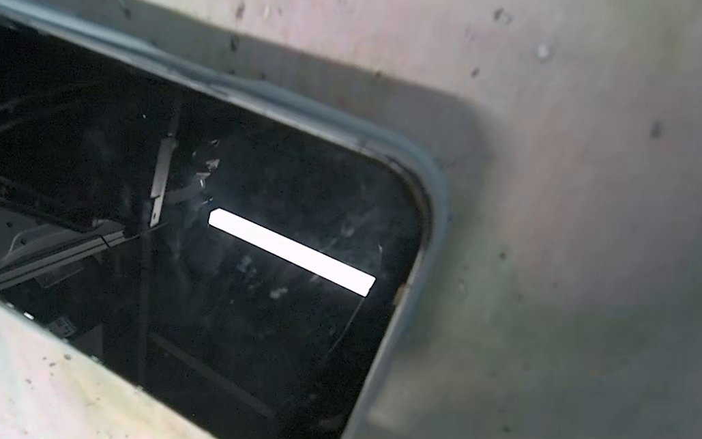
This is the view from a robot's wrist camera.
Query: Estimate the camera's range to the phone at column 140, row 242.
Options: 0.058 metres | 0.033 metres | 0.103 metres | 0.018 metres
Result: 0.103 metres
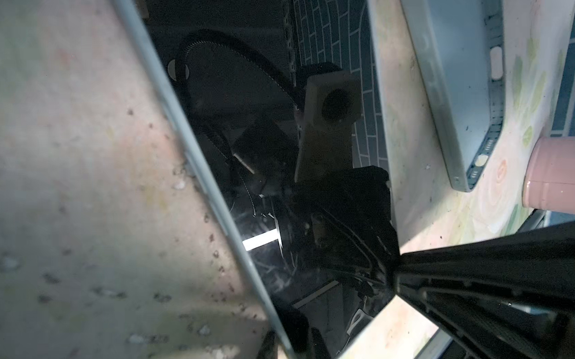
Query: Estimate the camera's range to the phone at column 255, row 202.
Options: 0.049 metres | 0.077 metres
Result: 0.077 metres
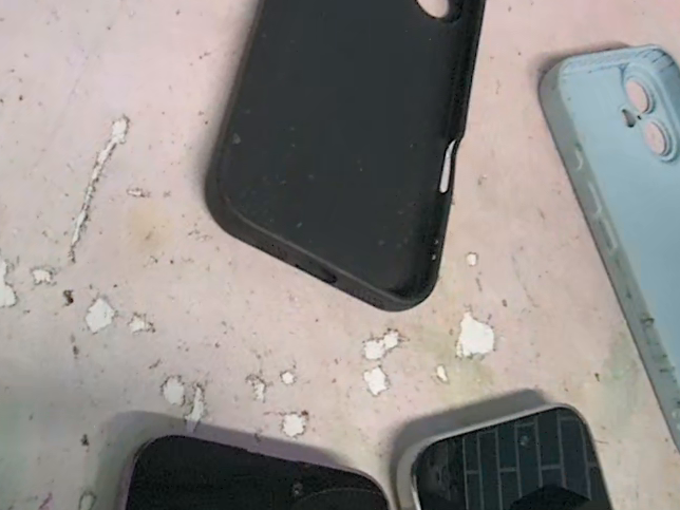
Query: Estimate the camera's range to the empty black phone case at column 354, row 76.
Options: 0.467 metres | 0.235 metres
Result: 0.235 metres
